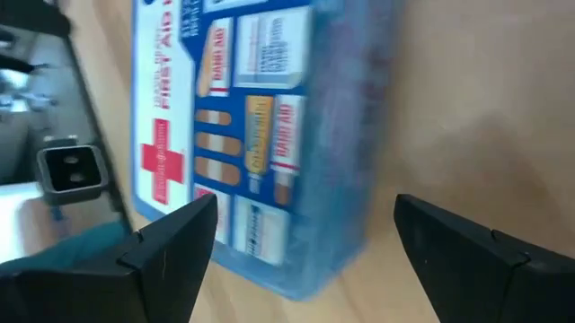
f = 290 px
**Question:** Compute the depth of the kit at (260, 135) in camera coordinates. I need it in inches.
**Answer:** ~4.3 inches.

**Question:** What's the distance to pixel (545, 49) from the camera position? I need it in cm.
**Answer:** ~8.7 centimetres.

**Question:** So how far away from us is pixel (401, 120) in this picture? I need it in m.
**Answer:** ~0.114 metres.

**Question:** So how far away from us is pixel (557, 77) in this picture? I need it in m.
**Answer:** ~0.086 metres.

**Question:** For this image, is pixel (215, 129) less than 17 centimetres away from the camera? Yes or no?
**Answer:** Yes.

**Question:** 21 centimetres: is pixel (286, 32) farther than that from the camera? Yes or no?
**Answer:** No.

